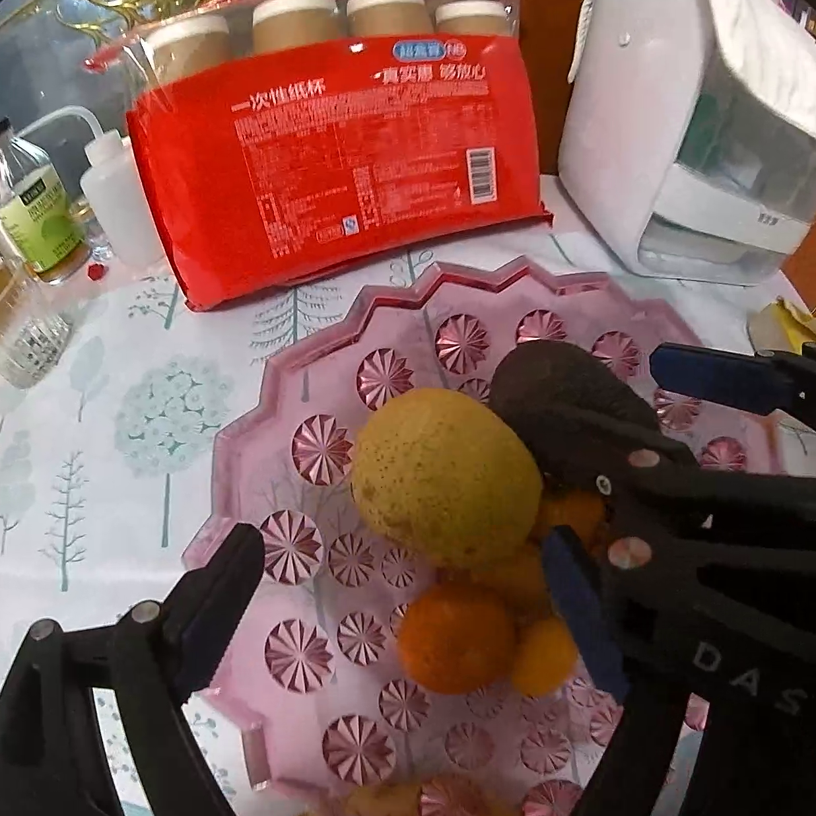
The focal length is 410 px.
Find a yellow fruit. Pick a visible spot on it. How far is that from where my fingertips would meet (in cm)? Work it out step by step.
Where the fingertips would meet: pixel (397, 528), depth ≈ 13.1 cm
Yellow fruit: pixel (442, 480), depth ≈ 12.4 cm
Ahead = object depth − fingertip depth = 12.4 − 13.1 = -0.7 cm
Right of the fingertips ≈ 1.4 cm
Down from the fingertips ≈ -1.7 cm
Distance = √(ahead² + right² + down²) = √((-0.7)² + 1.4² + (-1.7)²) = 2.3 cm
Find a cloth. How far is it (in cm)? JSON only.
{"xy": [54, 516], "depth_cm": 18.9}
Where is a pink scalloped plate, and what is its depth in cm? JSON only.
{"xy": [321, 701], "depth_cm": 11.9}
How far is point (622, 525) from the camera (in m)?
0.061
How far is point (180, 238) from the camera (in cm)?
20.7
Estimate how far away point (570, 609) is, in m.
0.087
